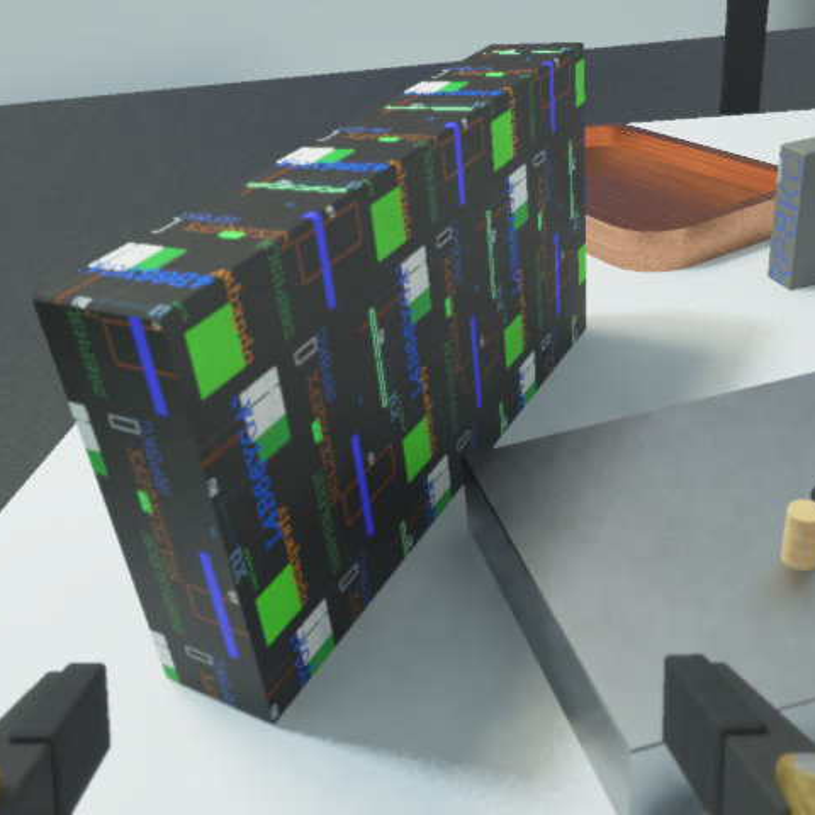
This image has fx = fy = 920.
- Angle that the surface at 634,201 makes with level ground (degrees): 0 deg
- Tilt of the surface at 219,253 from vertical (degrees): 90 deg
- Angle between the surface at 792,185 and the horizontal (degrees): 90 deg
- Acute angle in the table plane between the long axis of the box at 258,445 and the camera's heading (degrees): 33 deg
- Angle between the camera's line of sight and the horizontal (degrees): 32 deg
